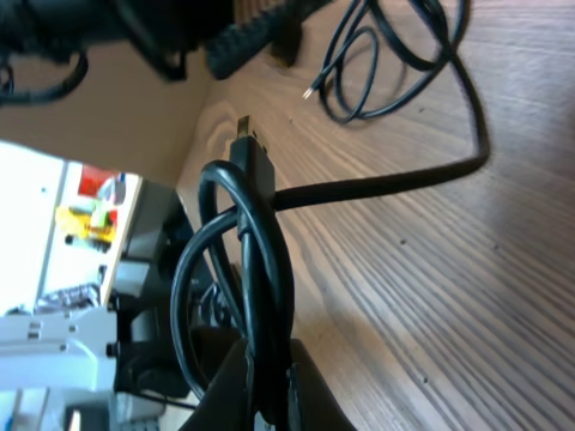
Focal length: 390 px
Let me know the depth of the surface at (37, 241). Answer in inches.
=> Depth: 91 inches.
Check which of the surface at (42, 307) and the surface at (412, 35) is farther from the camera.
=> The surface at (42, 307), it's more distant.
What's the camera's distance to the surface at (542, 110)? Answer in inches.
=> 9 inches or so.
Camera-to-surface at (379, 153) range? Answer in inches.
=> I'd estimate 14 inches.
